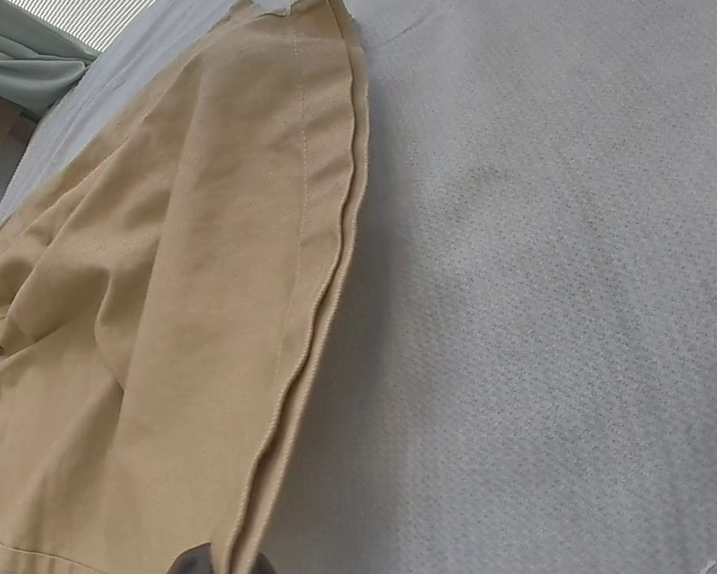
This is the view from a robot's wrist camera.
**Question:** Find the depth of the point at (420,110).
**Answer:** Somewhere near 0.155 metres.

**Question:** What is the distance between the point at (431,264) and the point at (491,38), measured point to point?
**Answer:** Roughly 0.100 metres.

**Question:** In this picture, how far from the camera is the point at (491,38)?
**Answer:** The point at (491,38) sits about 0.153 metres away.

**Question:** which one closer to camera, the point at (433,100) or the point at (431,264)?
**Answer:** The point at (431,264) is in front.

